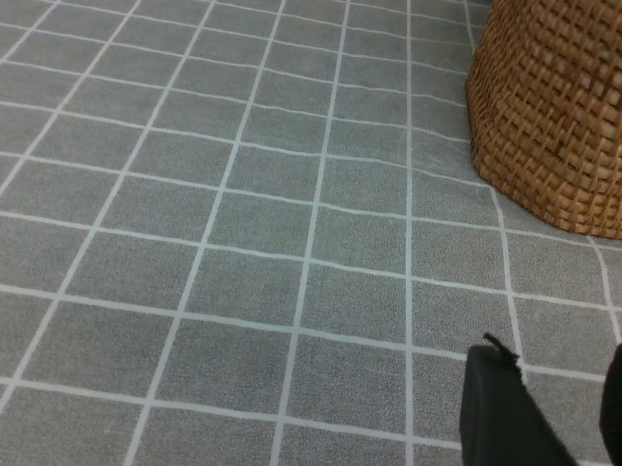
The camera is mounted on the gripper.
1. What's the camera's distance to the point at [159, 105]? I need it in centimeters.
Maybe 32.1 centimeters.
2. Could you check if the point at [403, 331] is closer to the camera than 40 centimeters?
yes
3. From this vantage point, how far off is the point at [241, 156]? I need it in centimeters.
About 30.0 centimeters.
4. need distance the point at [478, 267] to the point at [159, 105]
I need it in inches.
That's roughly 7.4 inches.
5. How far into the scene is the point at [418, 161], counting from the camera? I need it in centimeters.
The depth is 32.0 centimeters.
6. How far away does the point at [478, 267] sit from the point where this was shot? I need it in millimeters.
It's roughly 269 millimeters from the lens.
